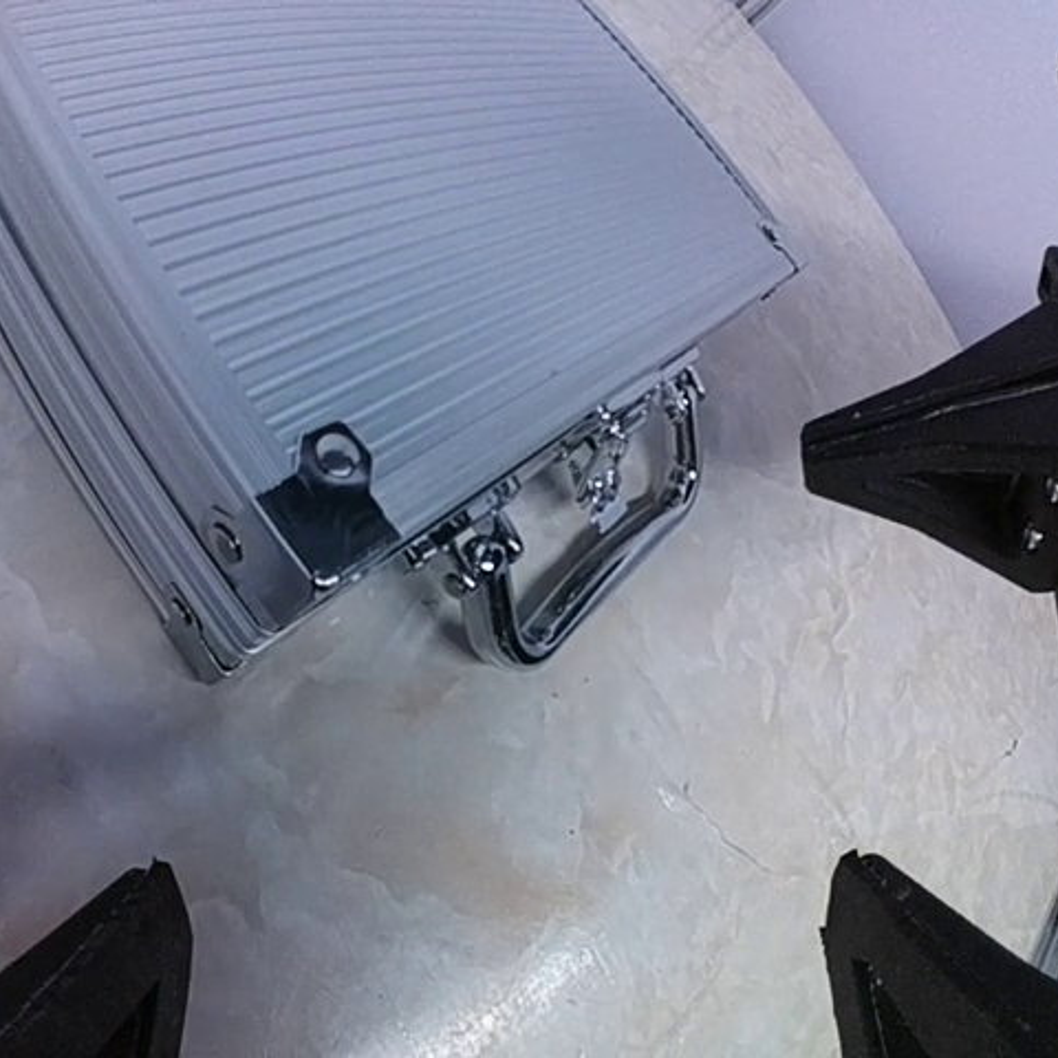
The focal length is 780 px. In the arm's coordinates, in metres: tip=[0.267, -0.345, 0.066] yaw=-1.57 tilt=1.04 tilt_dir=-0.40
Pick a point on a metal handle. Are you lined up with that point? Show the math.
Metal handle: pixel (514, 633)
Where the gripper would land, going straight down: (335, 906)
Gap right in the image ≈ 0.038 m
Gap up in the image ≈ 0.061 m
Image right, in the arm's axes = (cos(yaw), sin(yaw)) = (cos(-1.57), sin(-1.57)) = (0.001, -1.000)
Image up, in the arm's axes = (-sin(yaw), cos(yaw)) = (1.000, 0.001)
Move = gap right × image right + gap up × image up = 0.038 × (0.001, -1.000) + 0.061 × (1.000, 0.001) = (0.061, -0.038) m
Target = tip + move = (0.267, -0.345) + (0.061, -0.038) = (0.328, -0.383) m
Distance to move = √(0.061² + (-0.038)²) = 0.072 m
Lined up (within 0.02 m)? 0.072 ≥ 0.02, so no
